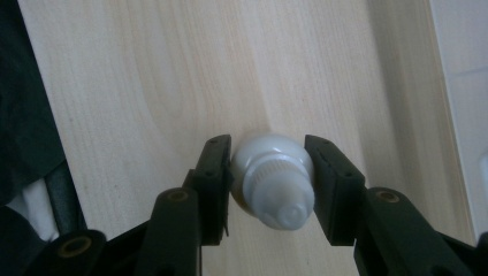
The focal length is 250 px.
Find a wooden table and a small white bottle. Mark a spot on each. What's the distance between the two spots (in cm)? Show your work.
Wooden table: at (143, 86), depth ≈ 13.1 cm
Small white bottle: at (271, 184), depth ≈ 7.2 cm
Gap across the image ≈ 7.3 cm
Depth gap = 13.1 − 7.2 = 5.9 cm
Total distance = √(gap across the image² + depth gap²) = √(7.3² + 5.9²) = 9.4 cm
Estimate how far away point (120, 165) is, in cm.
13.5
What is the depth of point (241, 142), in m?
0.138
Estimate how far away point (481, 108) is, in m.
0.146
